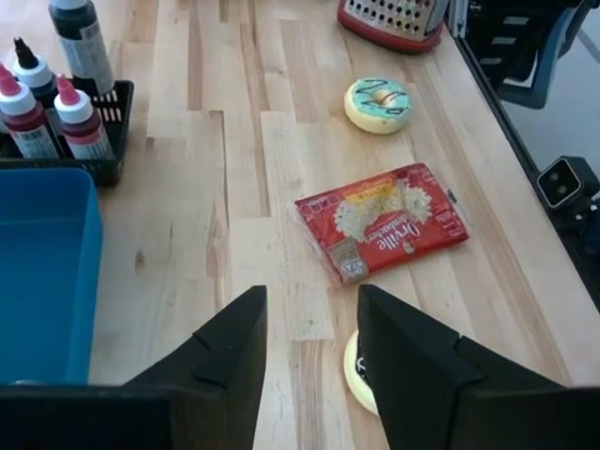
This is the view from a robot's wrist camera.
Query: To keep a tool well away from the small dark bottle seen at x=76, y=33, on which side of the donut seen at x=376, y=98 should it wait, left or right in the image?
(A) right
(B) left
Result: A
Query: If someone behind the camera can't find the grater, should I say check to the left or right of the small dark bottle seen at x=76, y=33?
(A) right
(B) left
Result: A
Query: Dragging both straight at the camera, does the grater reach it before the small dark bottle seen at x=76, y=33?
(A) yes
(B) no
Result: B
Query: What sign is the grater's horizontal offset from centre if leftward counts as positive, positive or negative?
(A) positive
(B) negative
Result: B
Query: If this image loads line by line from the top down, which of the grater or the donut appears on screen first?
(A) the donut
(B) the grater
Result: B
